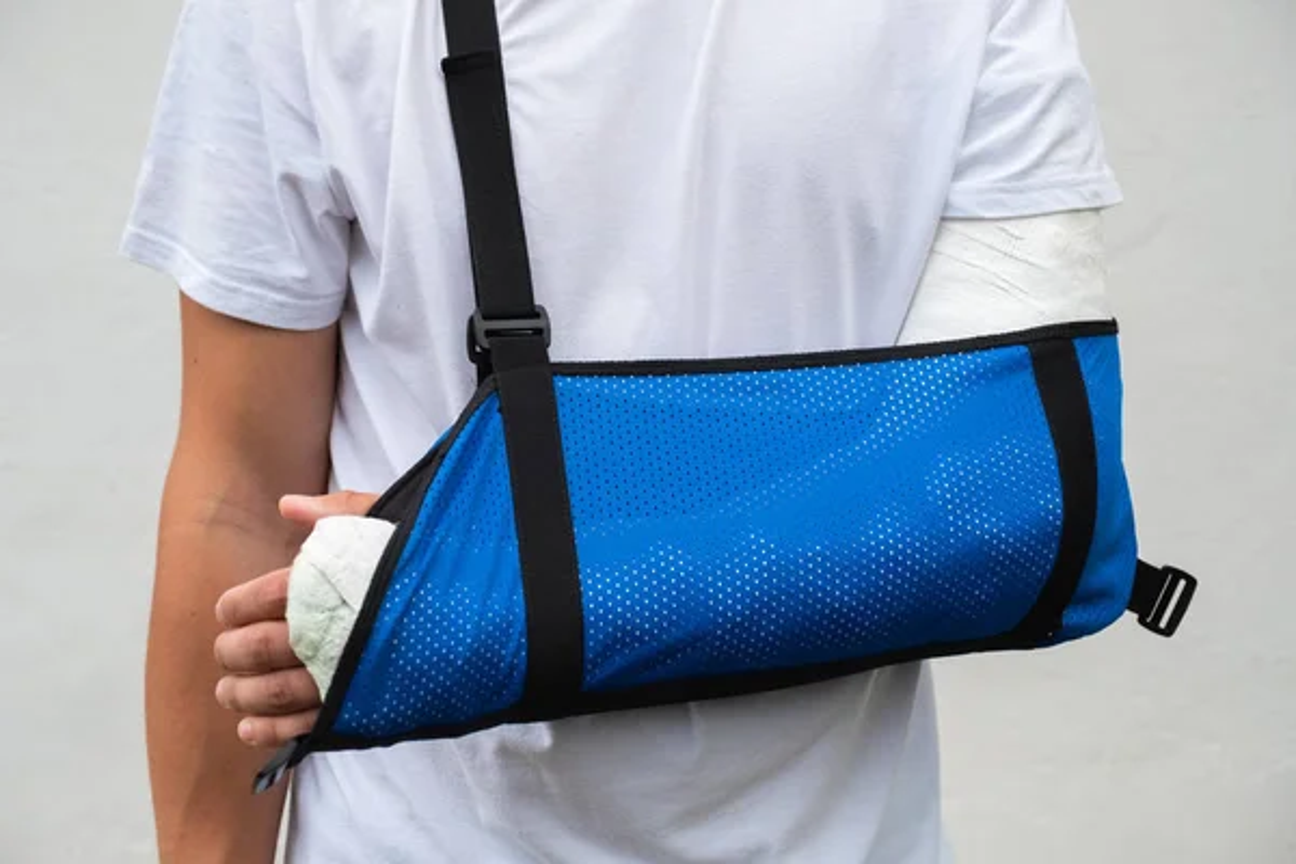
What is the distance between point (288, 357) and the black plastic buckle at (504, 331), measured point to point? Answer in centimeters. Estimated: 17.4 centimeters.
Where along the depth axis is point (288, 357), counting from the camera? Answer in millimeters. 1525 millimeters, roughly.
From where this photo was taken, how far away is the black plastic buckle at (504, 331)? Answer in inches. It's about 55.1 inches away.
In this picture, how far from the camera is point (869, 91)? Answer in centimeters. Point (869, 91) sits about 146.0 centimeters away.
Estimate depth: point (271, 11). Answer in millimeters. Around 1443 millimeters.
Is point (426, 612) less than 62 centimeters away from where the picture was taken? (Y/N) N
